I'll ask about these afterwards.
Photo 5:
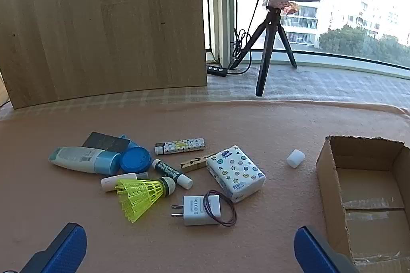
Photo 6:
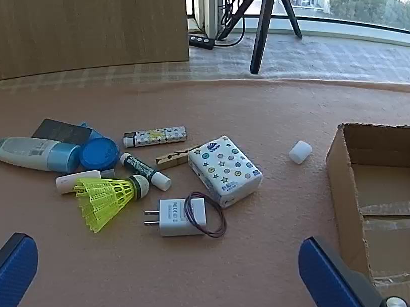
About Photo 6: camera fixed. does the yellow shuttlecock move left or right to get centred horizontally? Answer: Right.
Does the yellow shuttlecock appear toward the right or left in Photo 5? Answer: Left.
